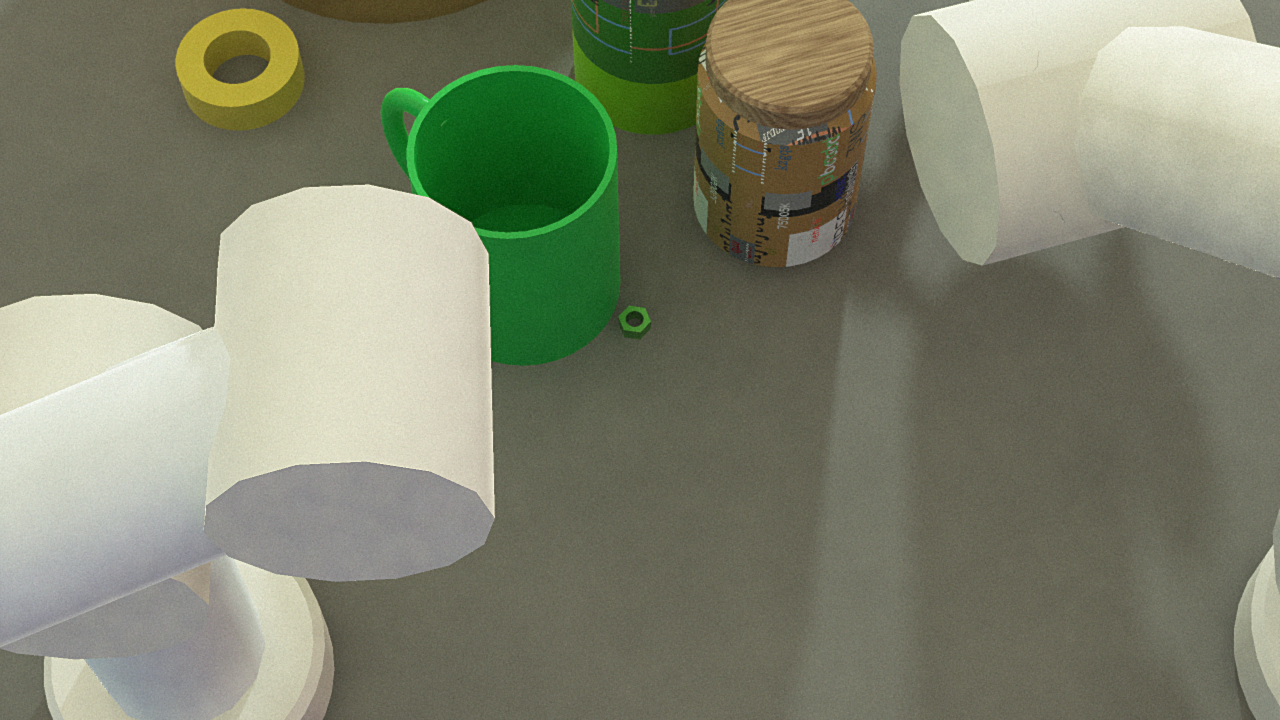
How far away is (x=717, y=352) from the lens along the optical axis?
887 millimetres

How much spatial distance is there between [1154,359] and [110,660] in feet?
1.533

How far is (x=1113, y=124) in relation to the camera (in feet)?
2.324

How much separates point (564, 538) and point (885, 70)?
29.0 centimetres

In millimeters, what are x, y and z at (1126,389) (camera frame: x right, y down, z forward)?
(215, 13, 877)

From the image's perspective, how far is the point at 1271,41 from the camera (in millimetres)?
970

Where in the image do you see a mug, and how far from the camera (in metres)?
(519, 181), 0.904 metres

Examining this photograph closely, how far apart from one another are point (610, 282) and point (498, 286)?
2.55 inches

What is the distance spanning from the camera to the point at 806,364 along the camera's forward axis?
0.883 metres

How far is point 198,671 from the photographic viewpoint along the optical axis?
728 millimetres

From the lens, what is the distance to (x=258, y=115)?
940 mm

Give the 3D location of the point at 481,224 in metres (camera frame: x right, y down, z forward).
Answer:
(-0.073, -0.063, 0.915)

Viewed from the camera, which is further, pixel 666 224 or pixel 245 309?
pixel 666 224

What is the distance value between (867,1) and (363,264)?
0.476 m

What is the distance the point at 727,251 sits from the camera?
0.904 m

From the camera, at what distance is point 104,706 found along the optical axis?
771 mm

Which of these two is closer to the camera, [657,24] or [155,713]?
[155,713]

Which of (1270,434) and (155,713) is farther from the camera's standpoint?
(1270,434)
